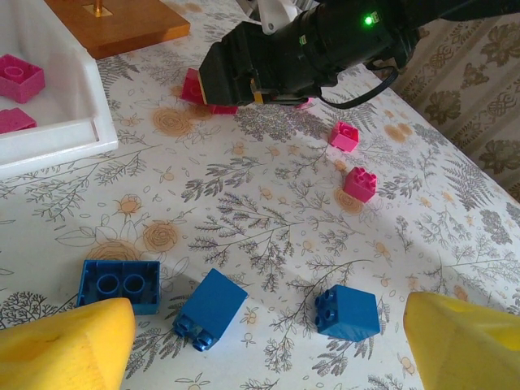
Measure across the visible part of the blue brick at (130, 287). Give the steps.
Actual size ≈ 4.8 cm
Opposite edges: (80, 287), (159, 288)
Apparent size = √((159 - 80)² + (288 - 287)²) = 79 px
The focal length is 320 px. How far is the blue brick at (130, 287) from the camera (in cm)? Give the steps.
Depth = focal length × actual size / apparent size = 320 × 4.8 / 79 = 19.4 cm
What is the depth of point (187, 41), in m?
0.46
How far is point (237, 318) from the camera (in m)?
0.24
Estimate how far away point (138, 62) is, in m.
0.38
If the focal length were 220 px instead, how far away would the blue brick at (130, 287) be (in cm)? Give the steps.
Depth = focal length × actual size / apparent size = 220 × 4.8 / 79 = 13.4 cm
